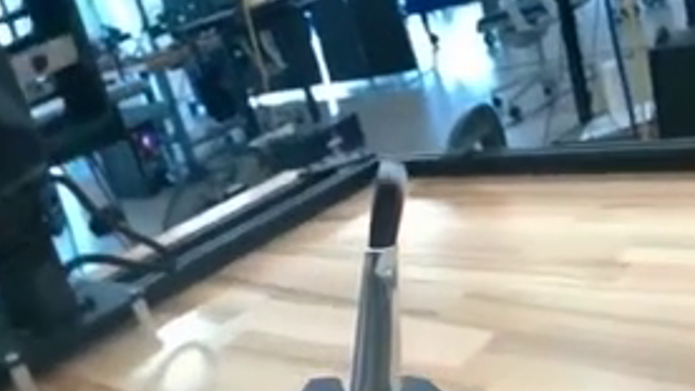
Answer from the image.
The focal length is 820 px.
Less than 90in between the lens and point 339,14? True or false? false
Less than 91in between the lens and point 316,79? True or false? false
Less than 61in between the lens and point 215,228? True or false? true
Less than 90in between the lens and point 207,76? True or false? false
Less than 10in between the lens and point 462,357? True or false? false
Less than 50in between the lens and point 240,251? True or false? true
